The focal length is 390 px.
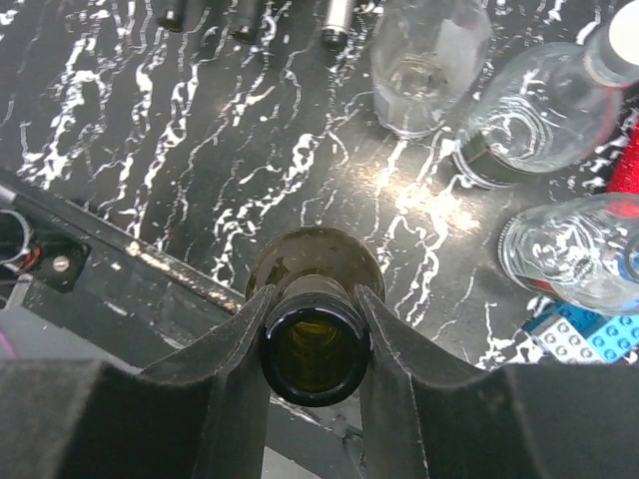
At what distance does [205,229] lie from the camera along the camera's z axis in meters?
0.466

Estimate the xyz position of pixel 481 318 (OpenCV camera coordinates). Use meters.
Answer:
(0.177, 0.082, 0.426)

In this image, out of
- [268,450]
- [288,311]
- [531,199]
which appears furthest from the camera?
[268,450]

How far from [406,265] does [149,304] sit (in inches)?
12.33

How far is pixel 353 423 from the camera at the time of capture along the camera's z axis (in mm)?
448

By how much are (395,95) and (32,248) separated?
46.4cm

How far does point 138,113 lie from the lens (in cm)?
47.5

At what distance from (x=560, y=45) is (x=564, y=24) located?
0.672 ft

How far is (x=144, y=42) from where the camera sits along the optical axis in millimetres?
473

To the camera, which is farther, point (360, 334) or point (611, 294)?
point (611, 294)

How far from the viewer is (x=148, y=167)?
474mm

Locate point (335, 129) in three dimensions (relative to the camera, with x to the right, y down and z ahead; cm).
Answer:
(1.8, -13.0, 44.5)

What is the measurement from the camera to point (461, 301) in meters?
0.429

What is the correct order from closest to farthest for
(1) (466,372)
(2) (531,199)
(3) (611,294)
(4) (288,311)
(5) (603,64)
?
1. (1) (466,372)
2. (4) (288,311)
3. (5) (603,64)
4. (3) (611,294)
5. (2) (531,199)

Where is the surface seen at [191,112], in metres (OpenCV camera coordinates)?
(-0.154, -0.157, 0.466)

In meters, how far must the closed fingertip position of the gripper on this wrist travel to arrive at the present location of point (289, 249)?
0.045

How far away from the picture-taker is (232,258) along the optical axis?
462mm

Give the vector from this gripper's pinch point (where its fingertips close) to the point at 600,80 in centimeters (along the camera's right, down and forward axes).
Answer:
(15.5, -10.9, 6.3)

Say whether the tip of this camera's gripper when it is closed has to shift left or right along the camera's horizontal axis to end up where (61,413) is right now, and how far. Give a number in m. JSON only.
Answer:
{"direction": "left", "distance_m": 0.019}

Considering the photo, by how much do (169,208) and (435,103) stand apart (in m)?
0.322

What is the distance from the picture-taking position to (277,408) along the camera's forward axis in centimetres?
45.7

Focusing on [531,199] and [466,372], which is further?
[531,199]

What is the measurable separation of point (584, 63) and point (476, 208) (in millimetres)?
220

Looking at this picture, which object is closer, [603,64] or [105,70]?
[603,64]

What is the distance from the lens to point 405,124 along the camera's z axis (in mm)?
388

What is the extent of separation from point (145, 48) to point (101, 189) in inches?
7.10

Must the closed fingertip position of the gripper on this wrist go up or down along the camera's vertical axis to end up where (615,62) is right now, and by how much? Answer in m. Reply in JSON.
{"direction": "up", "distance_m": 0.111}
